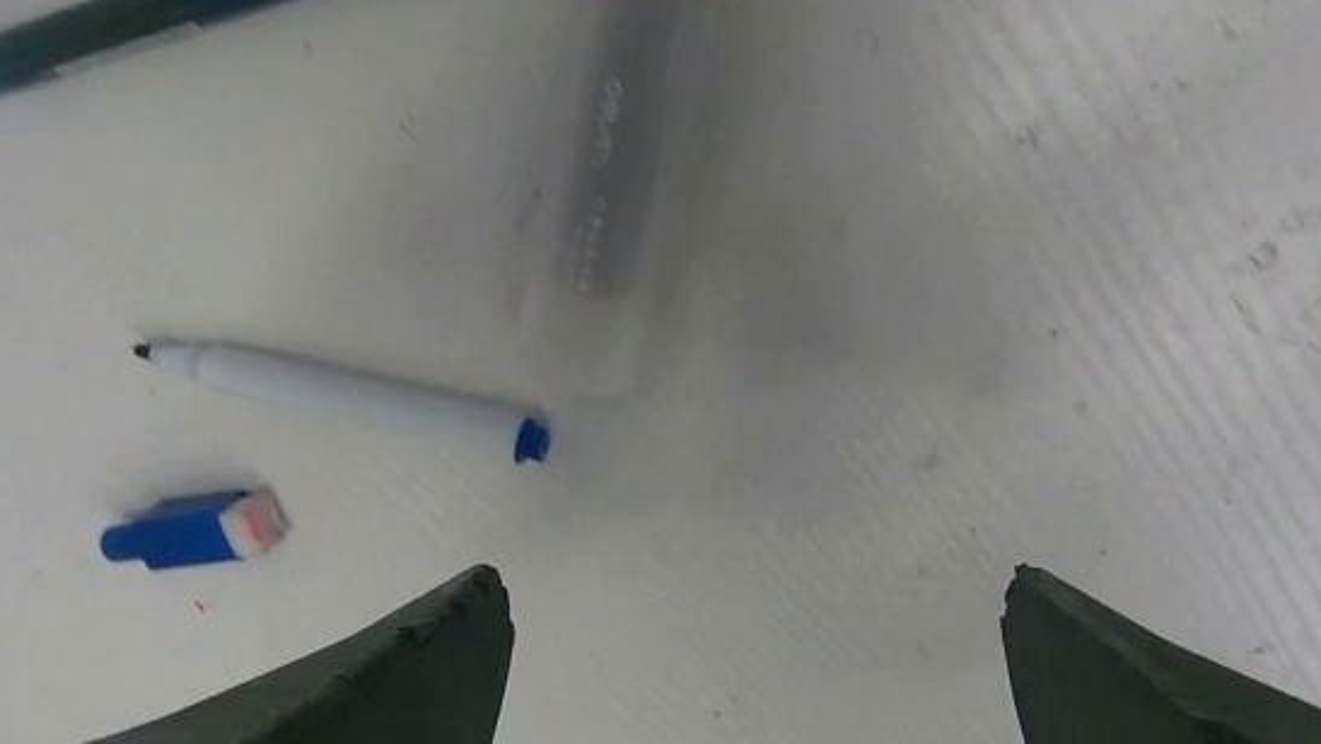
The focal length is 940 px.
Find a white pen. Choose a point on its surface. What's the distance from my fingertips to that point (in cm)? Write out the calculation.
Where the fingertips would meet: at (757, 591), depth ~ 14.9 cm
White pen: at (262, 375), depth ~ 19.0 cm
Forward = object depth - fingertip depth = 19.0 - 14.9 = 4.1 cm
Right of the fingertips ~ -10.1 cm
Down from the fingertips ~ -3.9 cm
Total distance = sqrt(forward**2 + right**2 + down**2) = sqrt(4.1**2 + (-10.1)**2 + (-3.9)**2) = 11.6 cm
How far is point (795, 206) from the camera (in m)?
0.169
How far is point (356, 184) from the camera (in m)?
0.175
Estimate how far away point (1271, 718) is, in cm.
8.8
